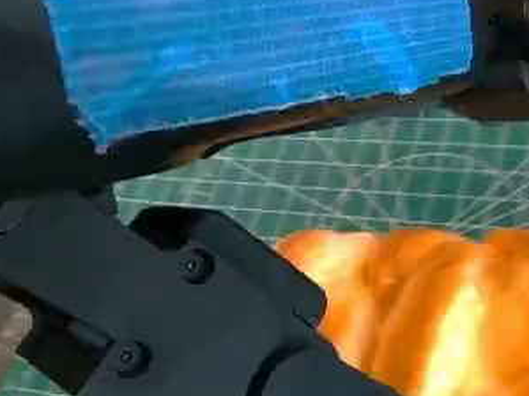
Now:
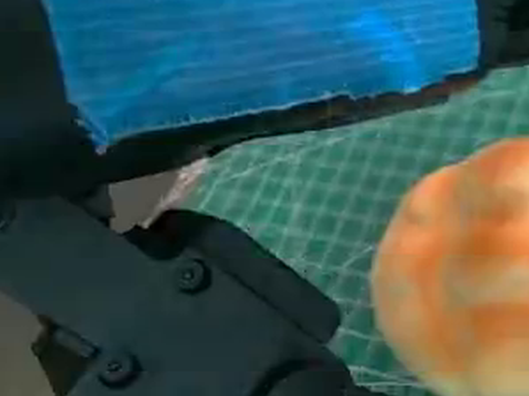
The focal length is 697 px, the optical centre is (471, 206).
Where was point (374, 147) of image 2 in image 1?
out of view
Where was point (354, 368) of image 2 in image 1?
hidden
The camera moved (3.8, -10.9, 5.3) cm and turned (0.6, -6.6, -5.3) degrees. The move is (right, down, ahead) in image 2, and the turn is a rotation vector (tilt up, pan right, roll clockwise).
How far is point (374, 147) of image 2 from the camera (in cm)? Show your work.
In image 1: out of view, so can't triangulate
Depth by eye ≈ 25.1 cm
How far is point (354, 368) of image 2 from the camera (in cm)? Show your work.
In image 1: hidden, so can't triangulate
Depth by eye ≈ 20.4 cm
